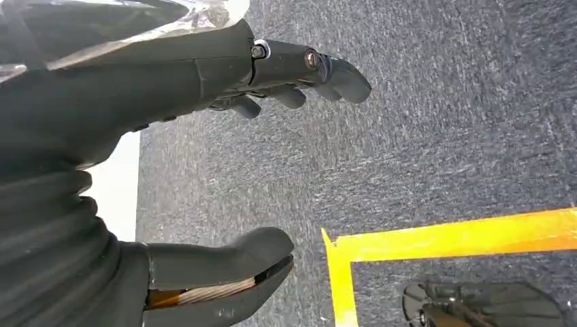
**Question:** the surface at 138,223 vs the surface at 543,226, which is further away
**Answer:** the surface at 138,223

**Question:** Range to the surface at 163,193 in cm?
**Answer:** 137.2cm

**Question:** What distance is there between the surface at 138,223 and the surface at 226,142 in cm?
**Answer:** 77.7cm

